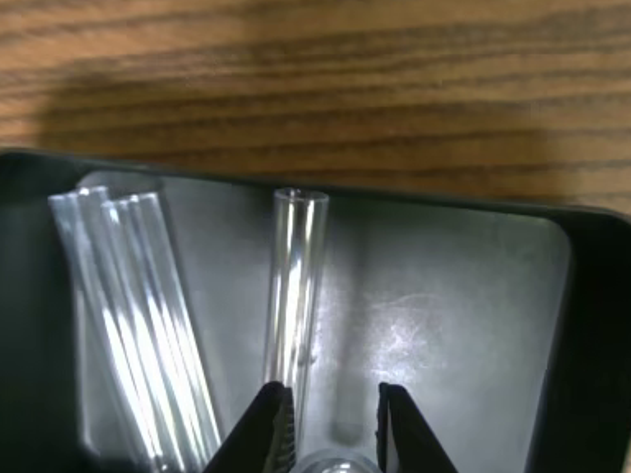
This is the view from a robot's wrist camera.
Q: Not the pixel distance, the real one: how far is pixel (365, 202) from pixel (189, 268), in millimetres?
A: ~63 mm
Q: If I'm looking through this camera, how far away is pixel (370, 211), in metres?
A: ~0.172 m
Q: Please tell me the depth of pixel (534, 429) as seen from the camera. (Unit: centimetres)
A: ~18.0 cm
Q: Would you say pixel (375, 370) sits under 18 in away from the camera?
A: yes
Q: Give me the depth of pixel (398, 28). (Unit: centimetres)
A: ~16.2 cm
